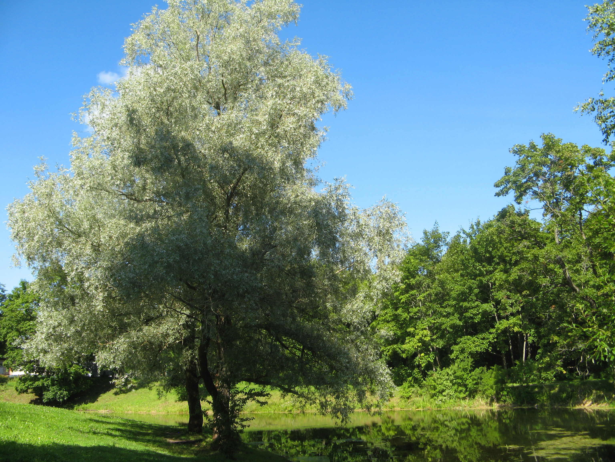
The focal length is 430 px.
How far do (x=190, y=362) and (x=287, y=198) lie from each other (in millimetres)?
9313

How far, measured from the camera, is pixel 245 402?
14555 mm

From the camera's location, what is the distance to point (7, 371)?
6109cm

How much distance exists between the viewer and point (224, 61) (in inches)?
679

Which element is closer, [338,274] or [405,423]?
[338,274]

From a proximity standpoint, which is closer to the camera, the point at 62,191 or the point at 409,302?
the point at 62,191

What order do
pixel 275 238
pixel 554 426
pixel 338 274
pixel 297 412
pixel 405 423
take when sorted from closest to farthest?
pixel 275 238, pixel 338 274, pixel 554 426, pixel 405 423, pixel 297 412

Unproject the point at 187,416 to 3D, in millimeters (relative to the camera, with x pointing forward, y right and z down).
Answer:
(39000, -10933, 16850)

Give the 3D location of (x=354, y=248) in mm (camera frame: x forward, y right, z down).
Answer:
(15812, 1716, 631)

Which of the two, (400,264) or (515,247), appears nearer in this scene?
(400,264)

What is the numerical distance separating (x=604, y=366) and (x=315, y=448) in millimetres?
26218

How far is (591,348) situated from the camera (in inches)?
1064

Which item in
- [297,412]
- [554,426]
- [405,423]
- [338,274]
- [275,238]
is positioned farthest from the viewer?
[297,412]

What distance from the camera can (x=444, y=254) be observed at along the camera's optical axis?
48.6 metres

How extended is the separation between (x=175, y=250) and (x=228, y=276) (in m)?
1.68

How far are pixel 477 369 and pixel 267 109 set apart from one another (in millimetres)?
30727

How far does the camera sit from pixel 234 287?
1285cm

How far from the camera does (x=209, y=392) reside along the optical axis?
1677 centimetres

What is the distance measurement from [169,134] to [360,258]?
8.02 metres

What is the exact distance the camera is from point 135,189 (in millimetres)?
15508

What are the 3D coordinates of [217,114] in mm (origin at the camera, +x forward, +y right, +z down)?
(17344, -3631, -4692)

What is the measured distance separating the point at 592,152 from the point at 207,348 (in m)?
29.2

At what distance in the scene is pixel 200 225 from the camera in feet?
42.8
